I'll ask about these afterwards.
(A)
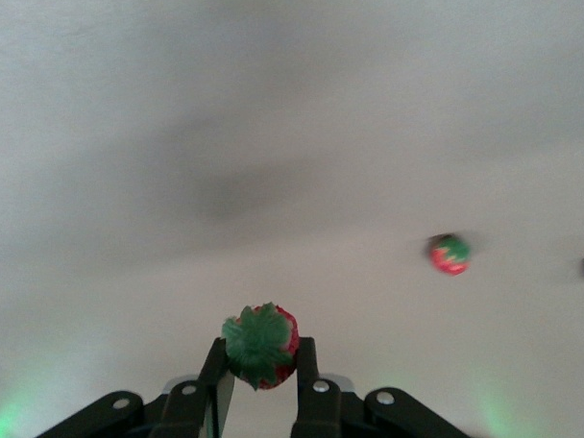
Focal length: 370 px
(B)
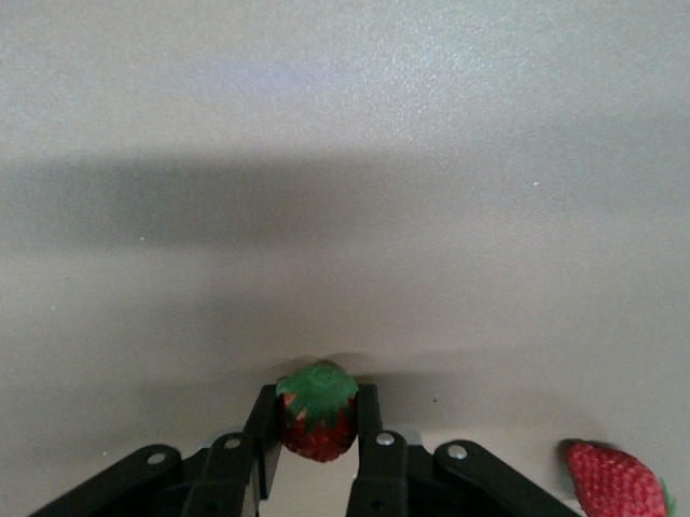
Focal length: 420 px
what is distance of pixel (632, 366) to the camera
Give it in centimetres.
16.1 cm.
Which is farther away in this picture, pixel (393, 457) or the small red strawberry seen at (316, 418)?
The small red strawberry seen at (316, 418).
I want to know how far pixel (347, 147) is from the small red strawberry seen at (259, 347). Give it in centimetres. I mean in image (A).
18.6 cm.
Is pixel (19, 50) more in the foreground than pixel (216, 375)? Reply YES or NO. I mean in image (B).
YES.
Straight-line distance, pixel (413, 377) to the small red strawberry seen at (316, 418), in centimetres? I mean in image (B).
4.2 cm.
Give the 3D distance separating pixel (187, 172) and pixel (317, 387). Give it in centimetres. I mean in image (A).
23.7 cm.
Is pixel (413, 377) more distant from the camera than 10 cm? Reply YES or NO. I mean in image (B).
YES.
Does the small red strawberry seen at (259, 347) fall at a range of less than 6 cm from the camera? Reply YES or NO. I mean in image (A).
NO.
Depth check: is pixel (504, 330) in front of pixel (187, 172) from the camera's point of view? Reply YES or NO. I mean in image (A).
NO.
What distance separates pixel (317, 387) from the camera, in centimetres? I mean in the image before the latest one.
11.5 cm.
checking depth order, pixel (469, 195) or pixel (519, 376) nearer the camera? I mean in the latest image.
Pixel (469, 195).
